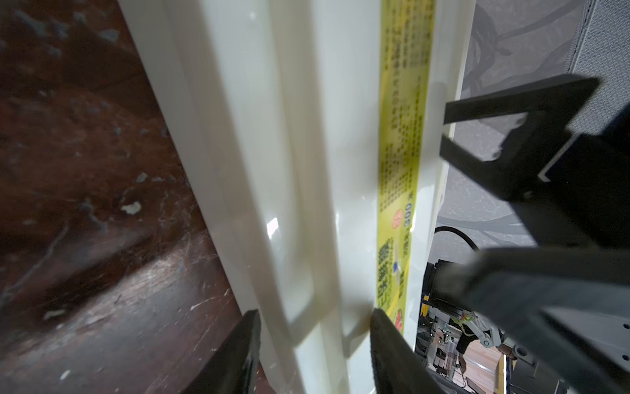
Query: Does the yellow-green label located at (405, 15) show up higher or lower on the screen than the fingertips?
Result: higher
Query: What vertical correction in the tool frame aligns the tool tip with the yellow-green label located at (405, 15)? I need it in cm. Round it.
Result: up by 10
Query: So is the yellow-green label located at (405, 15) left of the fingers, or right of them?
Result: right
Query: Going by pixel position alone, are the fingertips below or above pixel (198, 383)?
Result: above
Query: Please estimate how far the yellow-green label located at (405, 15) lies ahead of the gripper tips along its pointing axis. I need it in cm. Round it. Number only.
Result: 1
